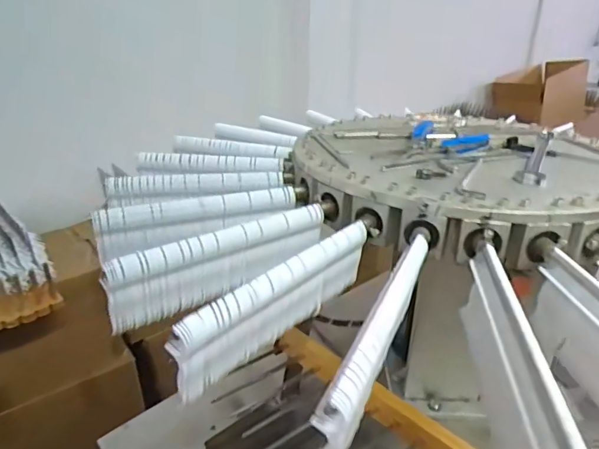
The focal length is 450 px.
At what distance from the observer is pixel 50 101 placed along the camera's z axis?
1083 mm

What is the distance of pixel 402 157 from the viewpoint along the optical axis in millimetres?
520

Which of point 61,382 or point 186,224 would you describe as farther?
point 61,382

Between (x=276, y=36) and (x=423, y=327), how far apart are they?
4.682 ft

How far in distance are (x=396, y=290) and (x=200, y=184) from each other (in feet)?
1.015

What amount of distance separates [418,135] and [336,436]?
0.438 meters

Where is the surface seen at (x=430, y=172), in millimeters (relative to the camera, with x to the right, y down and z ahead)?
(133, -52, 457)

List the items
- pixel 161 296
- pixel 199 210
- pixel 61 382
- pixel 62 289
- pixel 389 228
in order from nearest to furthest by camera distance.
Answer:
pixel 161 296
pixel 389 228
pixel 199 210
pixel 62 289
pixel 61 382

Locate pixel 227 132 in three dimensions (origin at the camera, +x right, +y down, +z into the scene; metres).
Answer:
(-0.133, -0.170, 0.831)

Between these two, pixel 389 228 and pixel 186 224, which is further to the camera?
pixel 186 224

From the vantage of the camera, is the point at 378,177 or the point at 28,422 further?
the point at 28,422

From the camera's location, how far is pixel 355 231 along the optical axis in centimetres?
41.7

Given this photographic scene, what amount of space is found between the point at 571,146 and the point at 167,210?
495mm

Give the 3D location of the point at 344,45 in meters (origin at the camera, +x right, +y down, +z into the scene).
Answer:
(0.203, -0.816, 2.055)

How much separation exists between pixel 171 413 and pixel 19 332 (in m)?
0.707

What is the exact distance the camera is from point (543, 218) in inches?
15.06

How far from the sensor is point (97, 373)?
4.227ft

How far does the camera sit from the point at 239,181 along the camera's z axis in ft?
1.830

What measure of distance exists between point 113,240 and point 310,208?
0.206 m

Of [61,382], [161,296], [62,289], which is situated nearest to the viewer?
[161,296]

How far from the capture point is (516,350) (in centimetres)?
27.1

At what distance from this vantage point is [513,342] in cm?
27.7

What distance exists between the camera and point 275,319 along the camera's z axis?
0.360 metres
